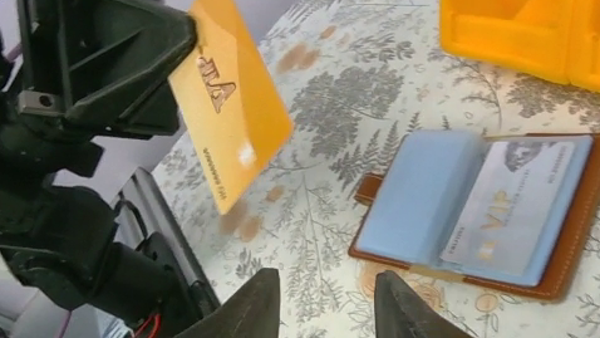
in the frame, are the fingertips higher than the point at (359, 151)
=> No.
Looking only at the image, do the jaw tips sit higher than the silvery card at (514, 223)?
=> No.
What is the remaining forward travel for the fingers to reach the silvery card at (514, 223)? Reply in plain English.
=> 10.9 cm along the approach axis.
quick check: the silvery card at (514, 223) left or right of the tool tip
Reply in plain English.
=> Pretty sure it's right.
